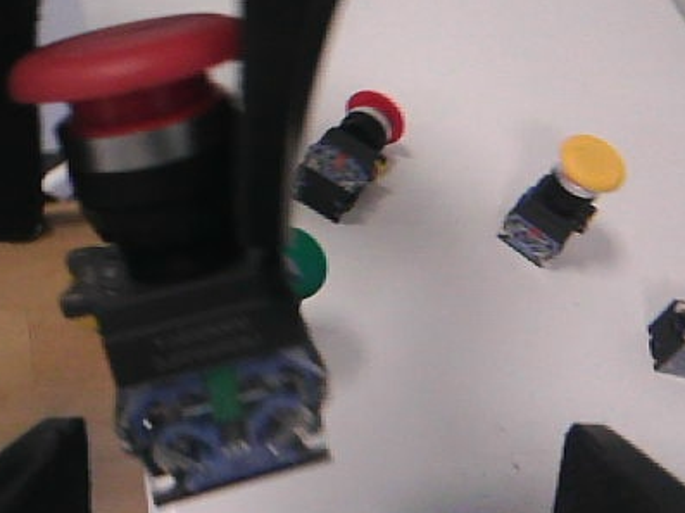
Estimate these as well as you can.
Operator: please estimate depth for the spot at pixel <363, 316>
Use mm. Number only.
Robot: 453
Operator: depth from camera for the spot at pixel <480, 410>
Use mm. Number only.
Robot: 444
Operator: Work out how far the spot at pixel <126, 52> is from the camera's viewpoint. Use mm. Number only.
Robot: 118
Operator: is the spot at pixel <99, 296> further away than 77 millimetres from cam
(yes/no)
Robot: yes
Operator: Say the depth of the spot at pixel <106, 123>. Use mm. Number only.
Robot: 124
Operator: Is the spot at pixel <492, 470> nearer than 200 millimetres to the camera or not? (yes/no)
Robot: no
